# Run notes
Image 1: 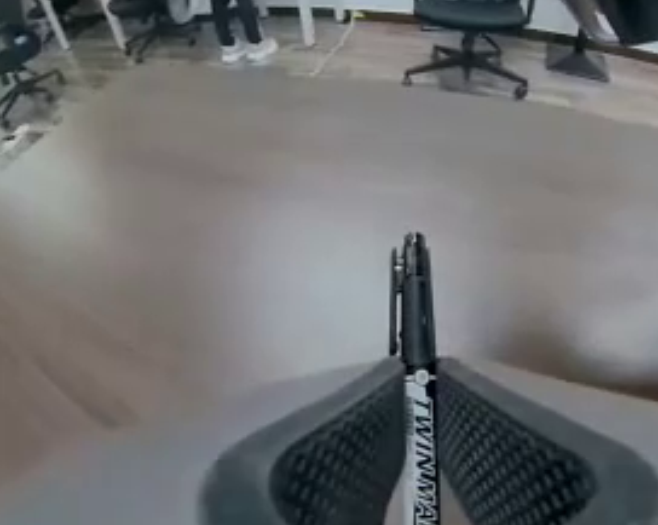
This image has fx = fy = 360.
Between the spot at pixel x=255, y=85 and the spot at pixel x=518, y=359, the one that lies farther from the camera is the spot at pixel x=255, y=85.
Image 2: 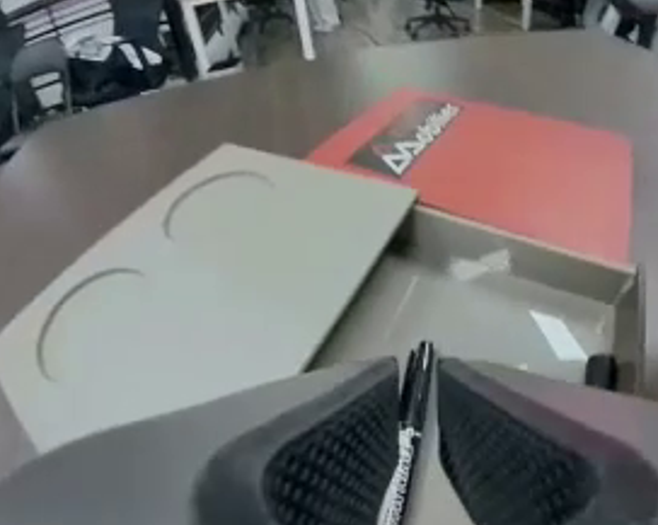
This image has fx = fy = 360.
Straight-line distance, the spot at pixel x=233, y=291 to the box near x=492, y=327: 15.0 cm.
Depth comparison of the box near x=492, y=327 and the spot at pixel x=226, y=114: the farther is the spot at pixel x=226, y=114.
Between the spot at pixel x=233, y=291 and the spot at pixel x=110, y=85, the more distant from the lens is the spot at pixel x=110, y=85.
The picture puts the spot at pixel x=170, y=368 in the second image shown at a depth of 18.2 cm.
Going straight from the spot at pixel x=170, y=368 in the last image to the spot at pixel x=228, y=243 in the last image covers 8.2 cm.
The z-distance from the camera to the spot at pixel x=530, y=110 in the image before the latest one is 29.3 cm.
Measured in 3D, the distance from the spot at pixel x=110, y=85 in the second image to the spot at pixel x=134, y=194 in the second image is 194.8 cm.
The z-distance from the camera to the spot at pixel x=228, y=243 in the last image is 23.1 cm.
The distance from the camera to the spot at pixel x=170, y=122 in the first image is 37.5 cm.
